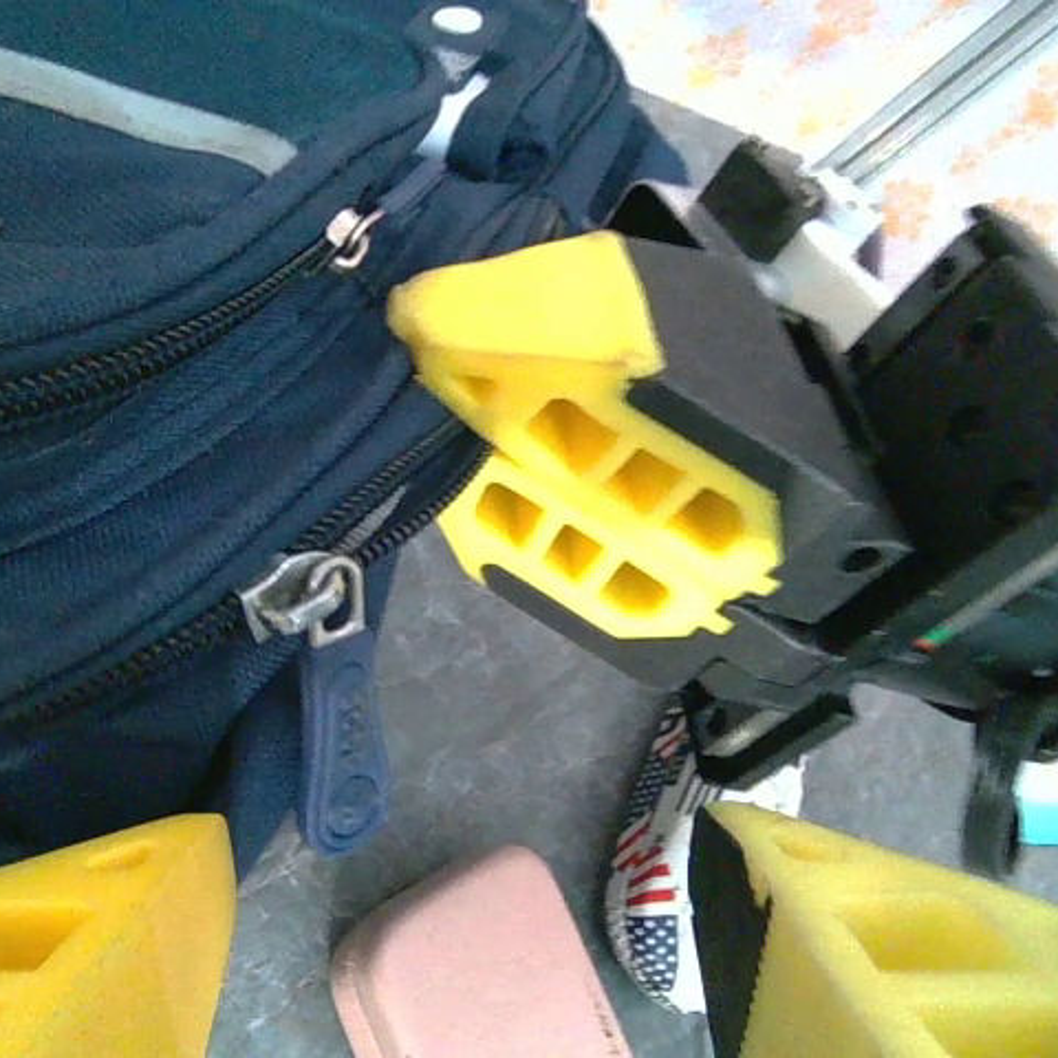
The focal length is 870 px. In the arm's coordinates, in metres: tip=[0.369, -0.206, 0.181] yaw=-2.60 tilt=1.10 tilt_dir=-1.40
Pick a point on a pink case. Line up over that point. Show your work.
Pink case: at (472, 981)
Where the gripper would land: (71, 952)
Error right in the image ≈ 0.099 m
Error up in the image ≈ -0.005 m
Image right, in the arm's axes = (cos(yaw), sin(yaw)) = (cos(-2.60), sin(-2.60)) = (-0.857, -0.516)
Image up, in the arm's axes = (-sin(yaw), cos(yaw)) = (0.516, -0.857)
Move = error right × image right + error up × image up = 0.099 × (-0.857, -0.516) + (-0.005) × (0.516, -0.857) = (-0.087, -0.047) m
Target = tip + move = (0.369, -0.206) + (-0.087, -0.047) = (0.282, -0.253) m
Distance to move = √((-0.087)² + (-0.047)²) = 0.099 m
Lined up already (within 0.02 m)? 0.099 ≥ 0.02, so no
